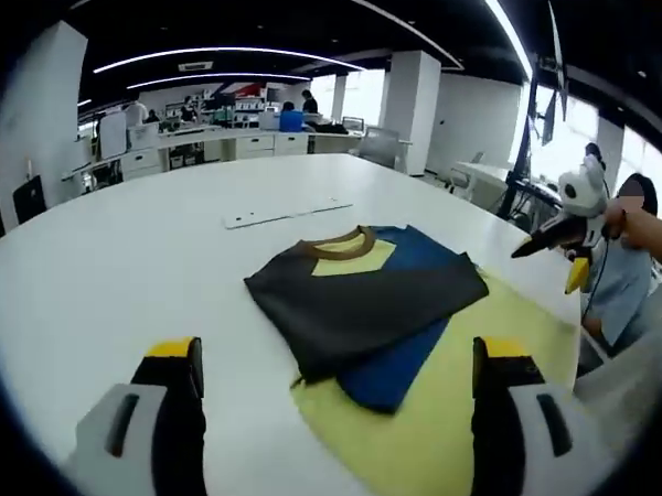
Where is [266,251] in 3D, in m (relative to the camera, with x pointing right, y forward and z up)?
(-0.099, 0.348, -0.006)

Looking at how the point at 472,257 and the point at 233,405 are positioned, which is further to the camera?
the point at 472,257

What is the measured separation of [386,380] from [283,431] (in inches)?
3.97

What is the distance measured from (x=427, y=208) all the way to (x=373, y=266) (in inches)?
13.63

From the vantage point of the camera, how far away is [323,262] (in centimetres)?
33.2

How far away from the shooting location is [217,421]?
0.13 m

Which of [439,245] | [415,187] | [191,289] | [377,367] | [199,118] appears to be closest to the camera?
[377,367]

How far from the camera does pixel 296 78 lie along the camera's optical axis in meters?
5.92

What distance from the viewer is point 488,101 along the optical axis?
3.24 metres

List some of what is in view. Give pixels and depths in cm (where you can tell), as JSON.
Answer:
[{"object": "thin white strip", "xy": [286, 213], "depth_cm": 46.9}, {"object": "garment", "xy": [358, 309], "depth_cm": 25.9}, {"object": "white table", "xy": [115, 259]}]

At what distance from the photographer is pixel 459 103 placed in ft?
12.30

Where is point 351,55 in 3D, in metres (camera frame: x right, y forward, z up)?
(0.490, 4.359, 4.820)

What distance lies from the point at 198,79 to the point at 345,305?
24.337 ft

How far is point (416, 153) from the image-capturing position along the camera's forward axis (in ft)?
13.65

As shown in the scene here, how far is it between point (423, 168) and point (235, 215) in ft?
15.95

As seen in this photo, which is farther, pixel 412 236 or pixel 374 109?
pixel 374 109

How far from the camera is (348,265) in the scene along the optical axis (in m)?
0.33

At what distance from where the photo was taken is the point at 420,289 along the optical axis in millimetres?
297
